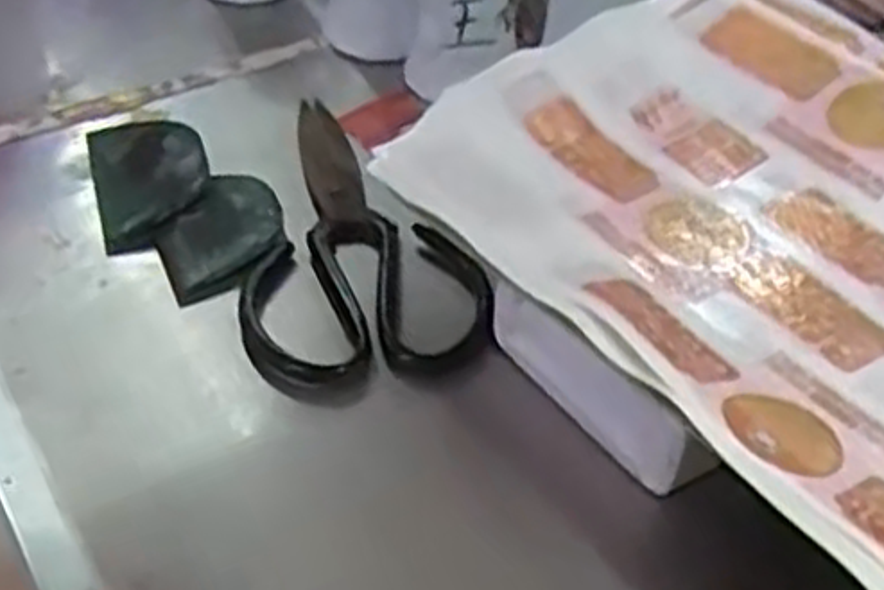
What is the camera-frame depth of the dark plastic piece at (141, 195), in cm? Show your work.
Opposite edges: (126, 123), (150, 247)
Real size across the view ≈ 6.1 cm
Size in pixels = sqrt((150 - 126)^2 + (247 - 123)^2) = 126 px
Focal length ≈ 1180 px
Depth = focal length * real size / size in pixels = 1180 * 6.1 / 126 = 57.1 cm
